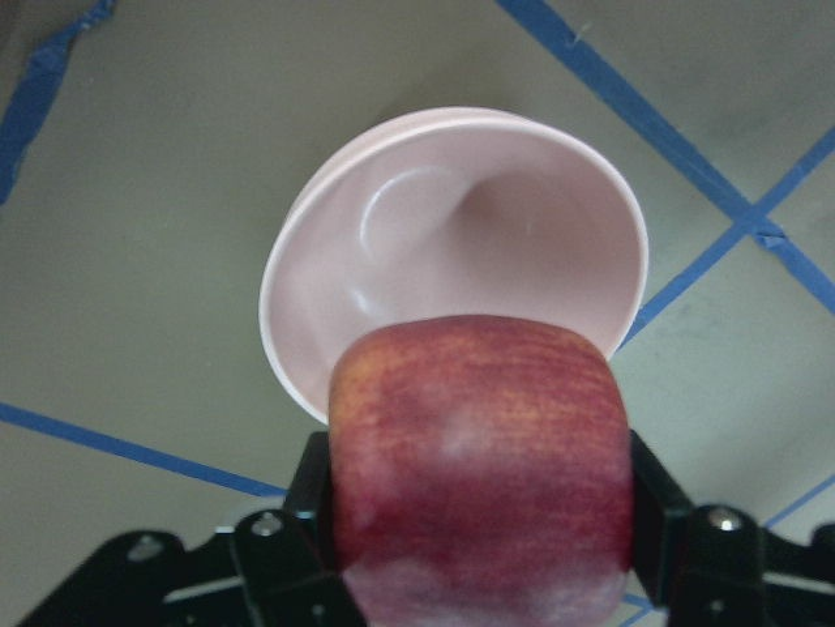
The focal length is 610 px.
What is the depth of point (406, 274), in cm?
24.0
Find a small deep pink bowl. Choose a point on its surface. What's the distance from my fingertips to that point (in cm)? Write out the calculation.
Where the fingertips would meet: at (471, 459), depth ≈ 15.9 cm
Small deep pink bowl: at (457, 209), depth ≈ 22.7 cm
Forward = object depth - fingertip depth = 22.7 - 15.9 = 6.8 cm
Right of the fingertips ≈ -0.1 cm
Down from the fingertips ≈ -7.6 cm
Straight-line distance = sqrt(forward^2 + right^2 + down^2) = sqrt(6.8^2 + (-0.1)^2 + (-7.6)^2) = 10.2 cm
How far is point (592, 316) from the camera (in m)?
0.211
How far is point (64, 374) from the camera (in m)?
0.238
